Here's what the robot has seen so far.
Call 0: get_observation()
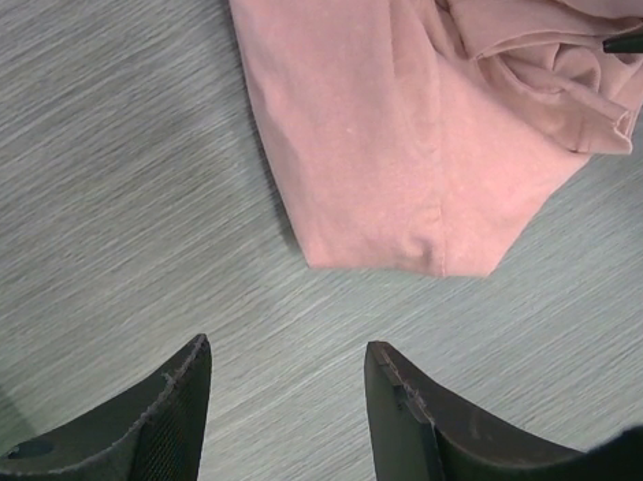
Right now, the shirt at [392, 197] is 5.1 inches from the gripper tips.
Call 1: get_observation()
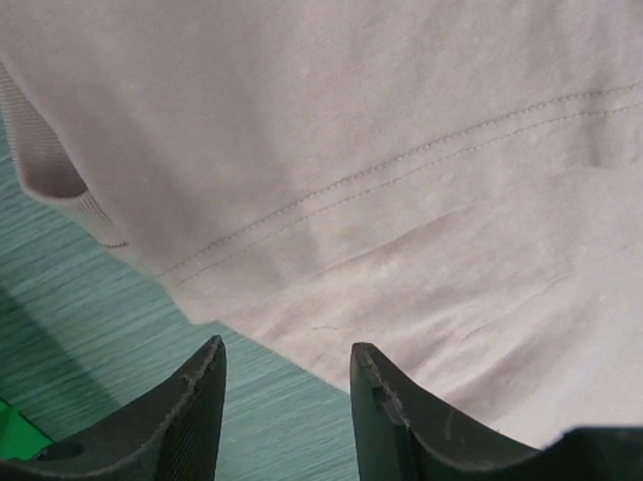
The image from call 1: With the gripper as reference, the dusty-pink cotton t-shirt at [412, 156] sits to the right.
